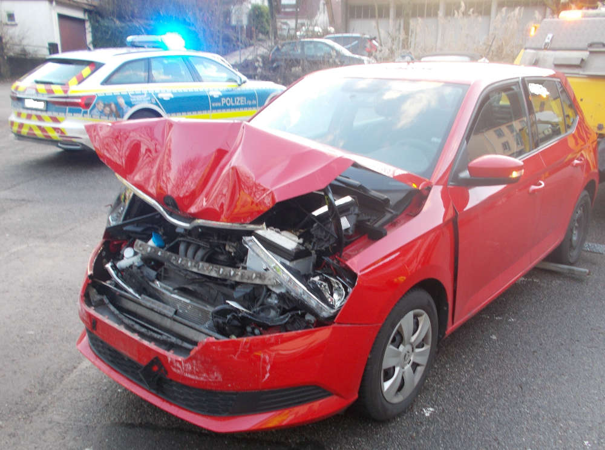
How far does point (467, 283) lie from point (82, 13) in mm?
27553

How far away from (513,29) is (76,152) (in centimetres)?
969

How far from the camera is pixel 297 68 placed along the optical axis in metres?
14.5

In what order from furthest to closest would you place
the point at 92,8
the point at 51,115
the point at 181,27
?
the point at 92,8
the point at 181,27
the point at 51,115

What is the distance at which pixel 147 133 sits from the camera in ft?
9.65

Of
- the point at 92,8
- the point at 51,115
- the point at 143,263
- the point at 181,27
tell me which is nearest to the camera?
the point at 143,263

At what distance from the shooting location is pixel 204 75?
916cm

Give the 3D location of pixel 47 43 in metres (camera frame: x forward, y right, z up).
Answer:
(24.33, -11.43, 8.11)

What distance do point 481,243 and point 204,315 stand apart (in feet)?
5.48

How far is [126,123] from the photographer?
121 inches

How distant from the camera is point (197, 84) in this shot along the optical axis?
8945mm

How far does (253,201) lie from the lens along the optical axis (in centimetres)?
242

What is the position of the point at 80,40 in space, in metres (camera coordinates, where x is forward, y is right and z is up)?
(26.55, -10.84, 9.02)

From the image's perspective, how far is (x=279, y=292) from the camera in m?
2.57

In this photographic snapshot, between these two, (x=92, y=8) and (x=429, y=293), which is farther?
(x=92, y=8)

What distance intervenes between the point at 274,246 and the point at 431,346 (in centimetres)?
110

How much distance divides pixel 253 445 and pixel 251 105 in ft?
25.7

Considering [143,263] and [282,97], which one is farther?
[282,97]

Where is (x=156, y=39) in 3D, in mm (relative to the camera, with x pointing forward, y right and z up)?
(9438, -2529, 3218)

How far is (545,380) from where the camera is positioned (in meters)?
3.27

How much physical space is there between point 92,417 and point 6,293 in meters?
1.88

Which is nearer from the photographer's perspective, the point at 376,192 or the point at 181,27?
the point at 376,192

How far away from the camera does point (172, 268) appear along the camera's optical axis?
117 inches
